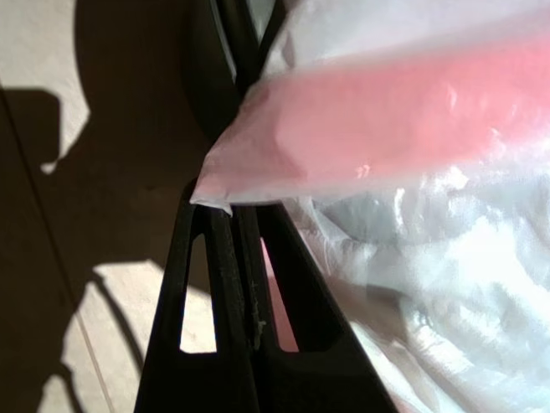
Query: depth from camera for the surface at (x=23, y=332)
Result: It's about 356 millimeters away.
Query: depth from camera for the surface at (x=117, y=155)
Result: It's about 366 millimeters away.
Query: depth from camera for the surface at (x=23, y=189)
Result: It's about 349 millimeters away.
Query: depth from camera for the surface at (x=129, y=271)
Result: It's about 375 millimeters away.
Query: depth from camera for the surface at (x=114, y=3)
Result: It's about 355 millimeters away.
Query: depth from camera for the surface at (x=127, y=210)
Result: It's about 371 millimeters away.
